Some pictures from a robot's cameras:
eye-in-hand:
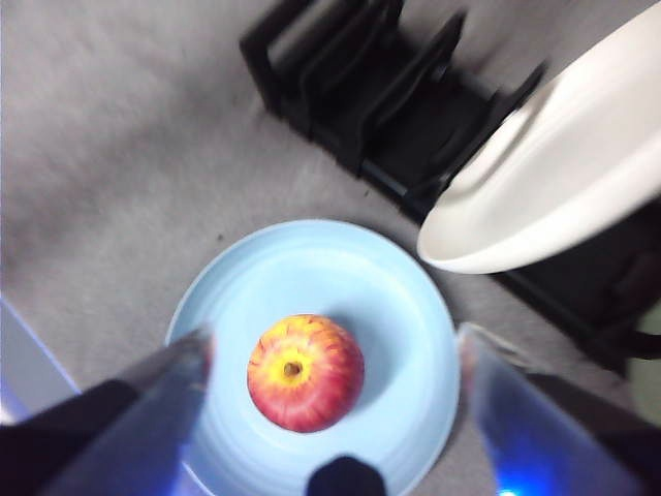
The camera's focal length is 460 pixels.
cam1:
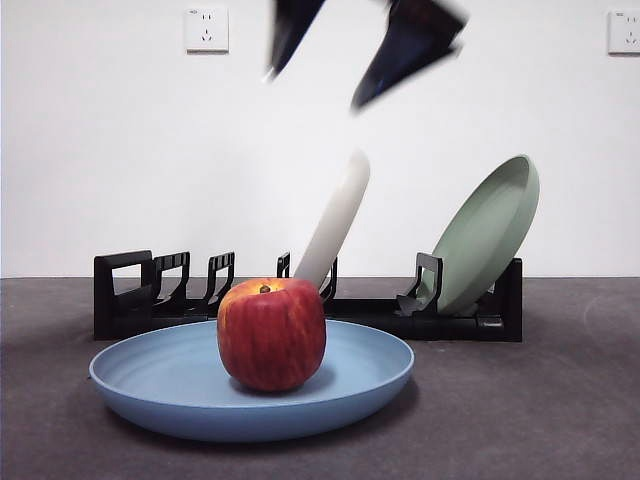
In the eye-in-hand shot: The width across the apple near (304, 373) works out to 66 mm.
